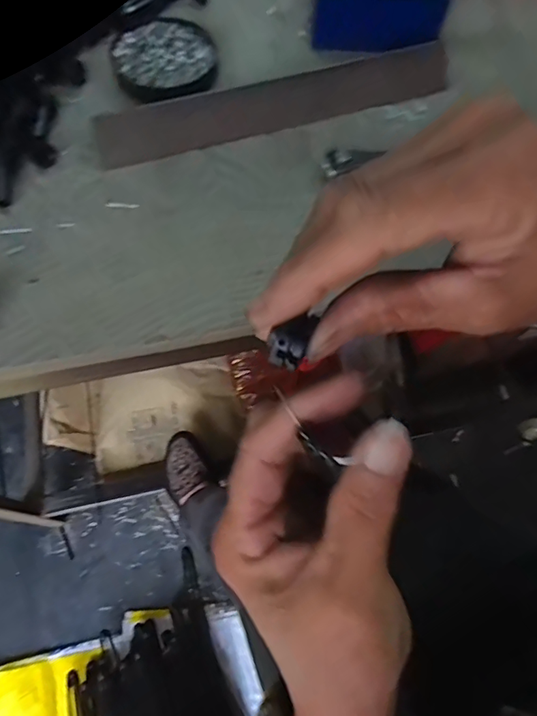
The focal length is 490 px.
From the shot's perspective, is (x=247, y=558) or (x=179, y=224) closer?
(x=247, y=558)

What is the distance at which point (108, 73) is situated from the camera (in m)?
0.41

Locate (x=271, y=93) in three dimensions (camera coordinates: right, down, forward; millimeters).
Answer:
(3, -218, 405)

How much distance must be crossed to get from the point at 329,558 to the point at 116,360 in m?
0.20

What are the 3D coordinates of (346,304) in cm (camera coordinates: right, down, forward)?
(2.2, -1.5, 14.1)

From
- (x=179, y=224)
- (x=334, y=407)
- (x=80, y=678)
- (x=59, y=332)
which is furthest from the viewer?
(x=80, y=678)

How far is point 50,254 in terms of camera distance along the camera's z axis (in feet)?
1.10

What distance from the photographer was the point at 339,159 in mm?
358

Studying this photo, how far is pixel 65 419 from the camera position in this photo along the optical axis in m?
1.11

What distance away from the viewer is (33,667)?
0.93 meters

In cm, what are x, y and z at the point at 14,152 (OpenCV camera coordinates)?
(-18.6, -15.0, 35.8)

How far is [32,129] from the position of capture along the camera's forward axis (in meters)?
0.36

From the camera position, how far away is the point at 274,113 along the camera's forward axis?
1.310 ft

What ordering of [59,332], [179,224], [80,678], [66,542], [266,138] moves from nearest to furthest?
[59,332], [179,224], [266,138], [80,678], [66,542]

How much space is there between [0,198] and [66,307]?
4.06 inches

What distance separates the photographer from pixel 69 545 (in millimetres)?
1022

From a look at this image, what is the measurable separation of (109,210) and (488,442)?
98.6cm

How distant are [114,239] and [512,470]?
3.316ft

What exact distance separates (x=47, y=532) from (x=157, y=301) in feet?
3.00

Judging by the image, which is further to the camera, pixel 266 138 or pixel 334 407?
pixel 266 138

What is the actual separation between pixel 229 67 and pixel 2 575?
1.06 metres

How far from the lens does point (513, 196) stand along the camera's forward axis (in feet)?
0.38
